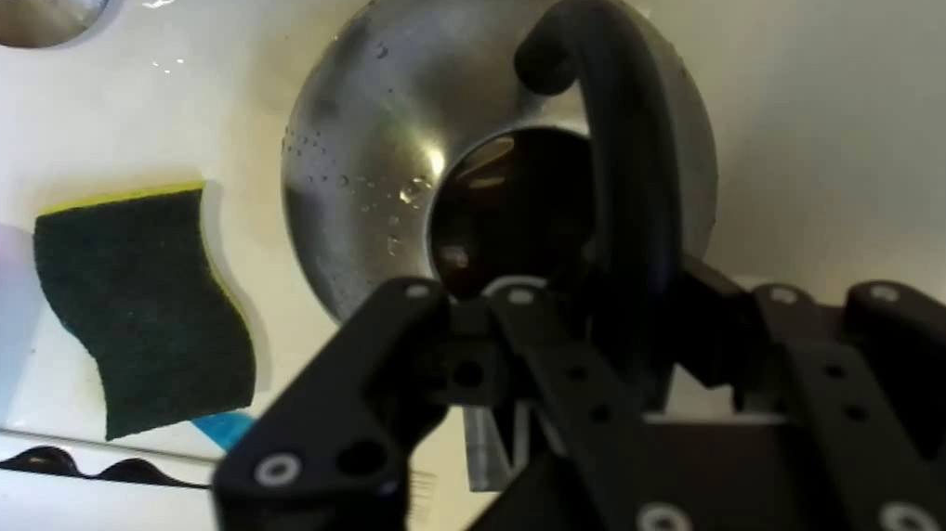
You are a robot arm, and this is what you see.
Which fits the blank to make this false, closer to or farther from: 'the dark arched handle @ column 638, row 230 is ___ the camera than the sponge'?
farther from
Would pulling the sponge toward the dark arched handle mean dragging it to the left in the image?
no
Rotate the picture 90 degrees clockwise: which edge, top or bottom, is the dark arched handle now closer to?
bottom
Suppose one were moved onto the camera's line of sight to the other, both keeping their distances. Which of the dark arched handle or the sponge would be blocked?
the sponge
